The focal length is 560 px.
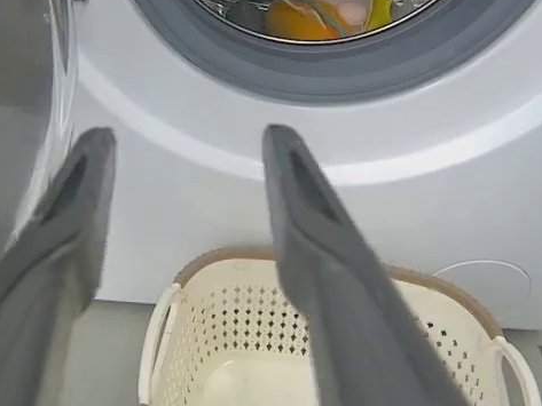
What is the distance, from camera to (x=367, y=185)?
21.19 inches

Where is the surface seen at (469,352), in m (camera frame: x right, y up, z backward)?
(0.179, -0.135, -0.570)

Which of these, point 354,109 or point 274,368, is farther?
point 274,368

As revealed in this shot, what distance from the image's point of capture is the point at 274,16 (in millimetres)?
684

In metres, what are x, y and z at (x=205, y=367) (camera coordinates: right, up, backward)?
(-0.073, -0.177, -0.639)

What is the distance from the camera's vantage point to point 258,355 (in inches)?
26.08

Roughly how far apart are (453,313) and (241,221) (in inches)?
8.54

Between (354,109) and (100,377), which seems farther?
(100,377)

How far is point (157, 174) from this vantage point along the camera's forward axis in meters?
0.53

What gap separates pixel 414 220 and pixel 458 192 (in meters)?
0.05

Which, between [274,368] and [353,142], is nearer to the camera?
[353,142]

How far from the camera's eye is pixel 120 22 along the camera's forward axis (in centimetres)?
43.8

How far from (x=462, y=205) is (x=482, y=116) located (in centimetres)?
9.2

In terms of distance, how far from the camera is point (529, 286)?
2.106 ft

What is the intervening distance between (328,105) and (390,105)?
0.05 meters

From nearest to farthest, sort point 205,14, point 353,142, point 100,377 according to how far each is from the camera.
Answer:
point 205,14 < point 353,142 < point 100,377

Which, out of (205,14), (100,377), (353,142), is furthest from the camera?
(100,377)

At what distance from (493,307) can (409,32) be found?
1.106 feet

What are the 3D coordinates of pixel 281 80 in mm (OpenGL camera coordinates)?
(9, 106, -483)

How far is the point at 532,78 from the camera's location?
1.573 feet

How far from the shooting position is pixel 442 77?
48.2 cm

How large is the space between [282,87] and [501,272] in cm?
31.2

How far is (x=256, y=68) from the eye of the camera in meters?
0.47
